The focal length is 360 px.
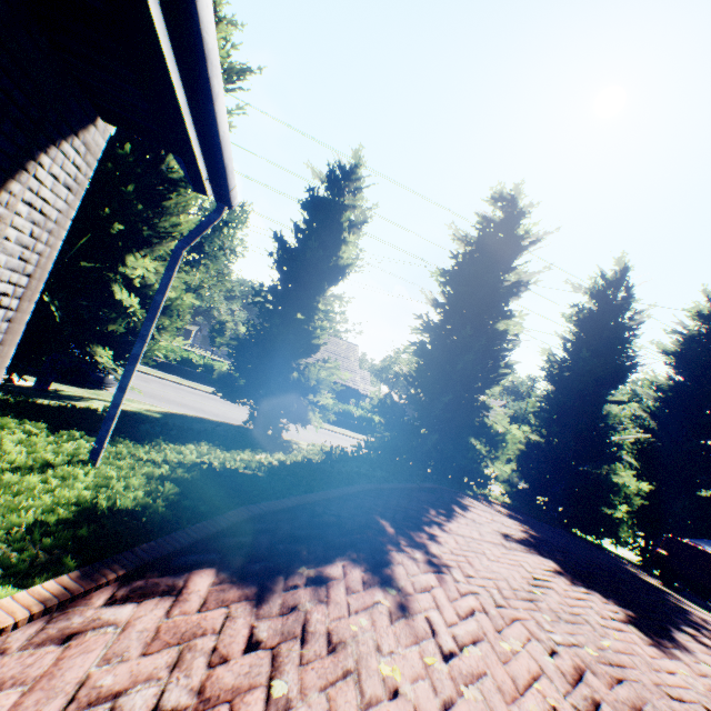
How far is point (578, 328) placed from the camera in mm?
14320

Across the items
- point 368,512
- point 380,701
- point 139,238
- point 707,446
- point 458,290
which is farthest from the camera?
point 707,446

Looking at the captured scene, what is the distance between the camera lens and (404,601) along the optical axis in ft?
9.98

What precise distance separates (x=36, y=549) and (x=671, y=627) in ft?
22.8

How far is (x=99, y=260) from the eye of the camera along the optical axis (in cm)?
927

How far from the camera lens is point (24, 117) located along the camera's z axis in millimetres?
2758

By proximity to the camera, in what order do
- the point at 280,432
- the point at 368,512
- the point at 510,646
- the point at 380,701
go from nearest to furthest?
the point at 380,701, the point at 510,646, the point at 368,512, the point at 280,432

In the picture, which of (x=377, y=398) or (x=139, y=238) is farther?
(x=377, y=398)

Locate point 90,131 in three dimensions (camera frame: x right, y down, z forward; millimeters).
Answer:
(-2633, -2225, 3533)

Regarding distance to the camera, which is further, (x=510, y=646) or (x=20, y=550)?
(x=510, y=646)

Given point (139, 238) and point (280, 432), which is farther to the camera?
point (139, 238)

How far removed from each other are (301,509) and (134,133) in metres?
4.48

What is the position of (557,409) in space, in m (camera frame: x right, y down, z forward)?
(7.67, 2.05, 13.53)

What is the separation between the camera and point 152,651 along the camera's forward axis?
6.14 ft

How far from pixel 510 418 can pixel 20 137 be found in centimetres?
4958

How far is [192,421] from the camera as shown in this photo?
938 cm

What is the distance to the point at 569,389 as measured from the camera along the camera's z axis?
1333 cm

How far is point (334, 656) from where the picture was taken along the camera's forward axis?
222 centimetres

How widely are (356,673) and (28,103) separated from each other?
4.65m

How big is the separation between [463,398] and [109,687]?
34.8 ft

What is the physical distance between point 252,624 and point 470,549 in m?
3.57

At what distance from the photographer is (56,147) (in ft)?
10.4

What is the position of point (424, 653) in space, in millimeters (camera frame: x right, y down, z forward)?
(487, 2091, 2492)
